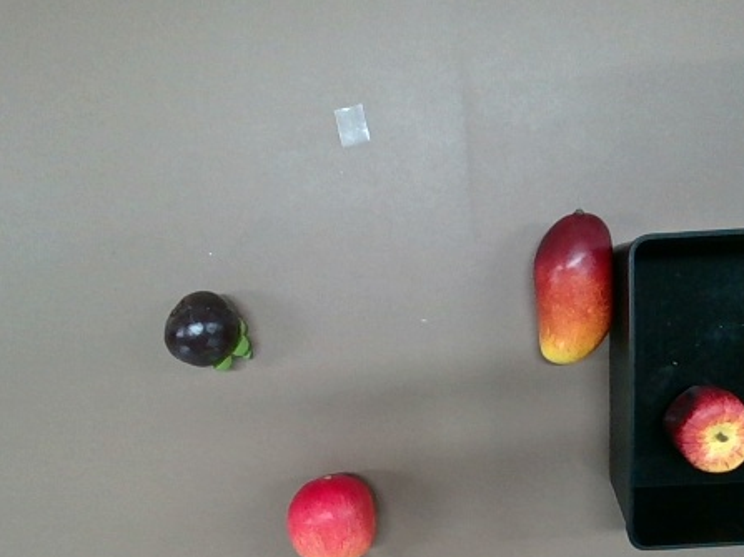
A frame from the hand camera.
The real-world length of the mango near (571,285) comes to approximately 11.8 centimeters.
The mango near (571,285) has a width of 5.9 centimeters.
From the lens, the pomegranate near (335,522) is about 53.7 centimeters away.
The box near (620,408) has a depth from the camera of 52.1 centimeters.
